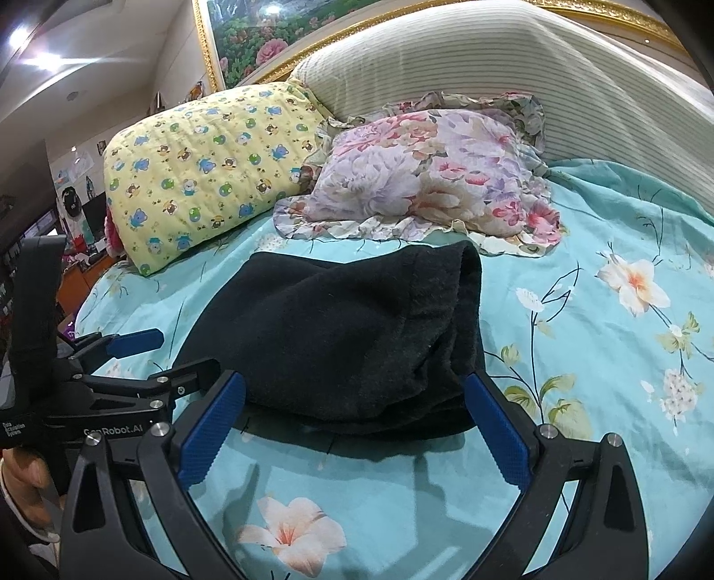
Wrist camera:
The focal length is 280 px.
Question: What distance is the surface at 244,274 from the camera at, in cm? Use a full sentence.
Answer: Seen from the camera, the surface at 244,274 lies at a depth of 24.9 centimeters.

Question: I'd like to know the distance between the surface at 244,274 and the surface at 266,196. (in cm) Use a full sentence.
Answer: A straight line from the surface at 244,274 to the surface at 266,196 would be 30.4 centimeters long.

Question: How far back from the lens is the surface at 437,231, in cm? Use a full sentence.
Answer: From the viewpoint of this photo, the surface at 437,231 is 34.1 centimeters away.

Question: Which would the camera see as farther away: the surface at 531,337 or the surface at 266,196? Use a full sentence.
Answer: Between the surface at 531,337 and the surface at 266,196, the more distant from the lens is the surface at 266,196.

